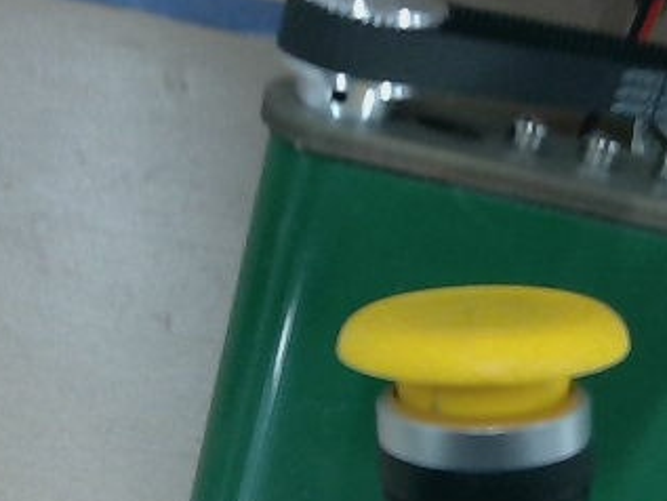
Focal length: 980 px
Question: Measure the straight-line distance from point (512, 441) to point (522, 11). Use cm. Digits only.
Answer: 12.2

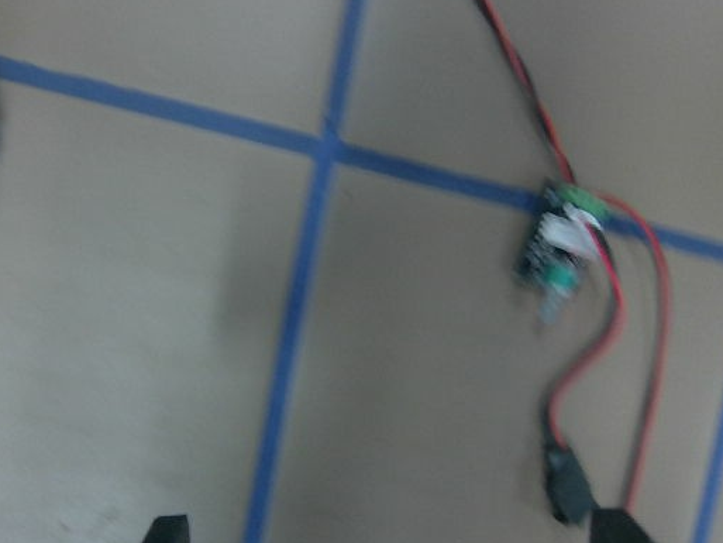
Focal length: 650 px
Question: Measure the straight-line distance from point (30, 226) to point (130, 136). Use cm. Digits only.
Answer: 6.0

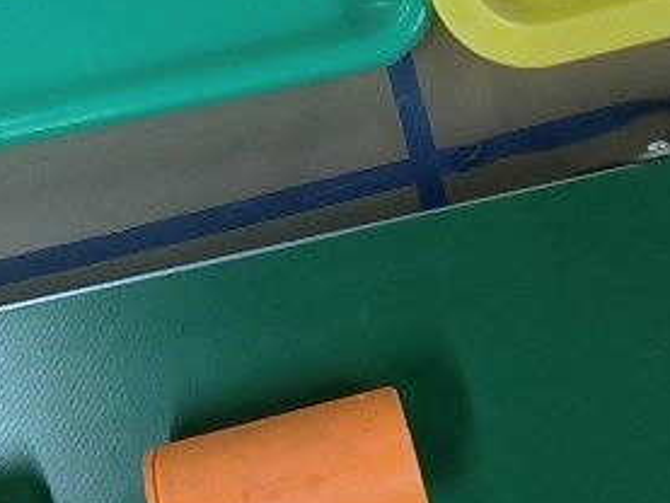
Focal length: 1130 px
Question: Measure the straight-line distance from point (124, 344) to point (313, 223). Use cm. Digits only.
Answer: 9.9

